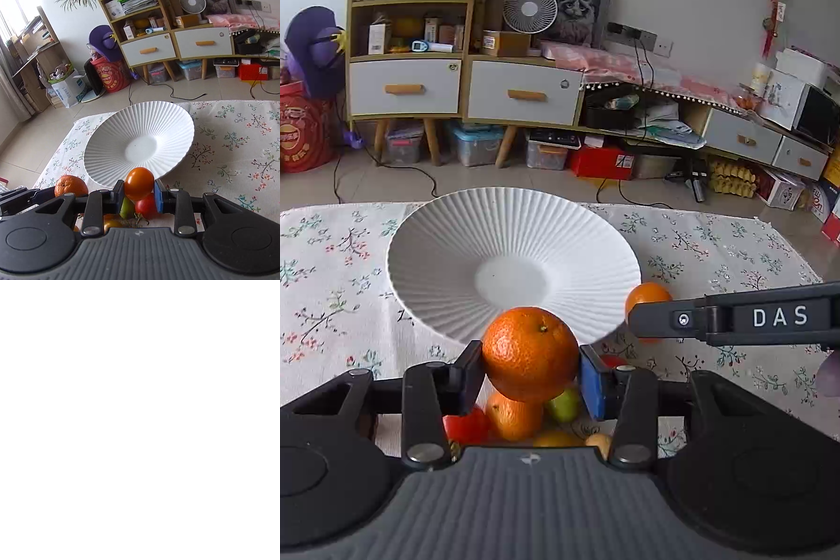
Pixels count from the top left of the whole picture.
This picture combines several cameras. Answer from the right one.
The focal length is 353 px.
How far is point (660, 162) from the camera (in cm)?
128.8
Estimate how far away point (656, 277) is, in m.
0.35
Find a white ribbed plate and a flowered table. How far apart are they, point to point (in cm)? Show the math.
White ribbed plate: pixel (513, 249), depth ~ 33.5 cm
Flowered table: pixel (305, 287), depth ~ 27.2 cm
Difference in the image plane ~ 19.1 cm
Depth difference = 33.5 - 27.2 = 6.3 cm
Straight-line distance = sqrt(difference in the image plane**2 + depth difference**2) = sqrt(19.1**2 + 6.3**2) = 20.1 cm
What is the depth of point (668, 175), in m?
1.34
